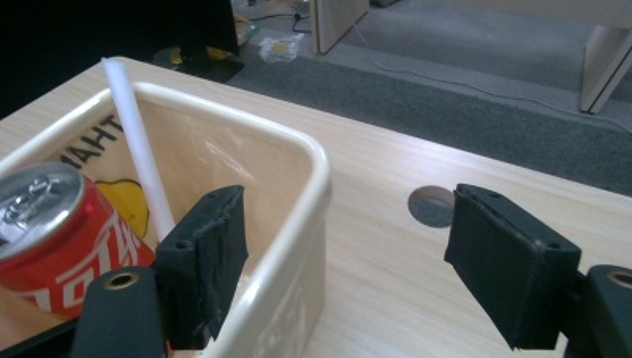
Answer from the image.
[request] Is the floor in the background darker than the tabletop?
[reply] Yes
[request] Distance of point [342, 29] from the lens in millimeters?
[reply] 1827
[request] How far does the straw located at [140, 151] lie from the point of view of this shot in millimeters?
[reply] 193
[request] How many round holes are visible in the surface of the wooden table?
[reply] One
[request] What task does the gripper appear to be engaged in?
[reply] Picking or placing items at a bin
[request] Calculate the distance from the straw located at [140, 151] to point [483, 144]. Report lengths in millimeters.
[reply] 1298
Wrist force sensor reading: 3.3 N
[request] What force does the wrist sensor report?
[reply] 3.3 N
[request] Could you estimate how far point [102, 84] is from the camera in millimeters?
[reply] 492
